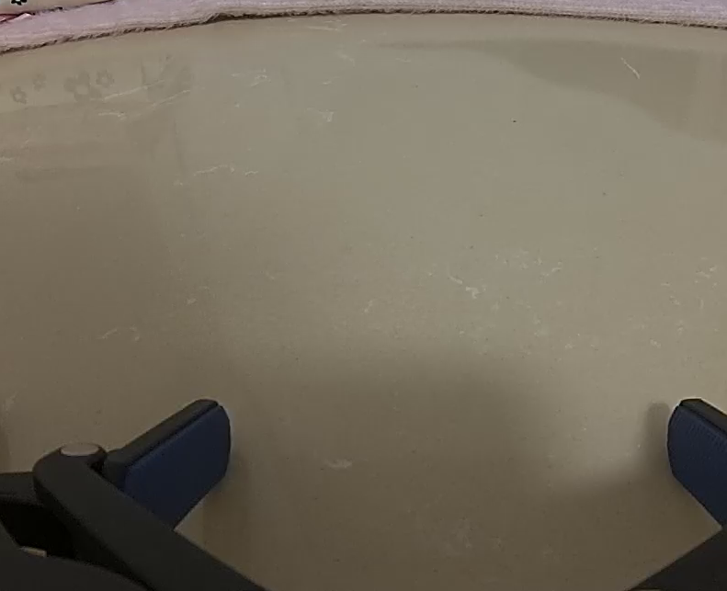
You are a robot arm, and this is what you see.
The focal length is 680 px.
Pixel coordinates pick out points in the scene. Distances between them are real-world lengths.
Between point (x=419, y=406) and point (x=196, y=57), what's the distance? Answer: Somewhere around 24.6 centimetres.
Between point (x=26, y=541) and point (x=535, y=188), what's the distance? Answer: Somewhere around 21.6 centimetres.
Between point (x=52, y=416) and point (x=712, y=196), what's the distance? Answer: Somewhere around 24.5 centimetres.
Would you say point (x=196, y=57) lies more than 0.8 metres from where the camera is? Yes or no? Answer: no
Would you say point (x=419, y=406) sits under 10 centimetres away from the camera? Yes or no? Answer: no
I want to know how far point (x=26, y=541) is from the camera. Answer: It's about 8.6 centimetres away.
